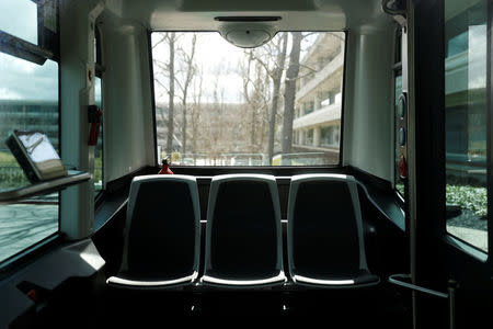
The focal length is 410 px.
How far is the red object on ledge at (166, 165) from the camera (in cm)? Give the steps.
Edges: (165, 158), (165, 174)
Real size ≈ 14.0 cm
Size in the image = 174 - 158 = 16 px
Depth = focal length · real size / size in the image = 410 · 14.0 / 16 = 358.8 cm
